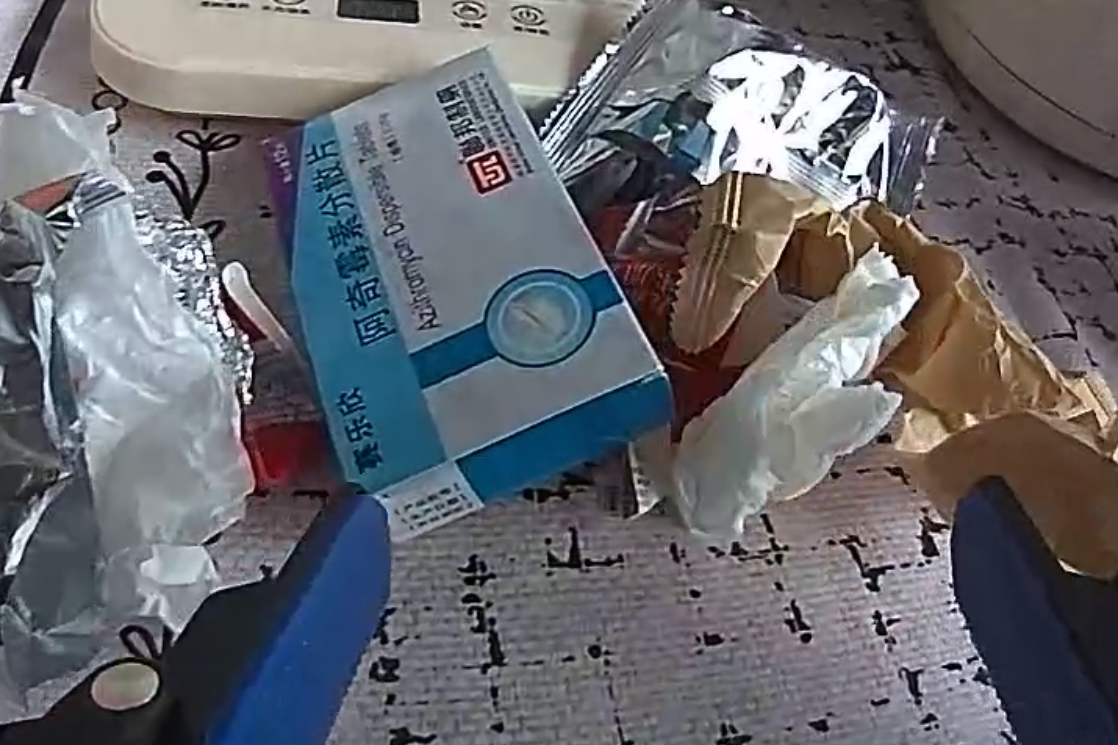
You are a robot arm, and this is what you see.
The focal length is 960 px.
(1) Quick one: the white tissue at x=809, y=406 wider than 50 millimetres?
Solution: No
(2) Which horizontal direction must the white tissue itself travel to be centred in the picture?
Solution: left
